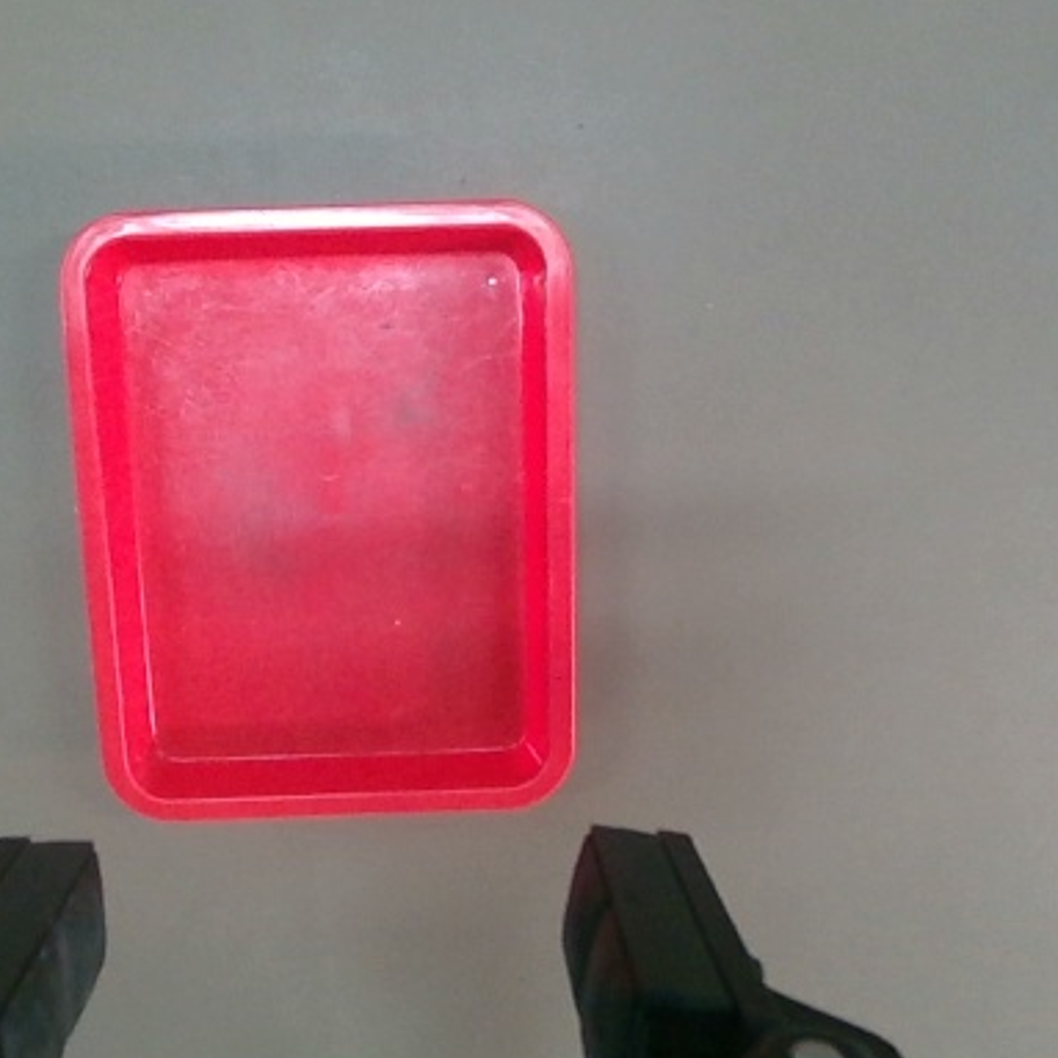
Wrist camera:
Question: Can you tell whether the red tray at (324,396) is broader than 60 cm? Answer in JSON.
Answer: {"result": false}

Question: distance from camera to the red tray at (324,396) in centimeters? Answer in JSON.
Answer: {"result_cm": 58.9}

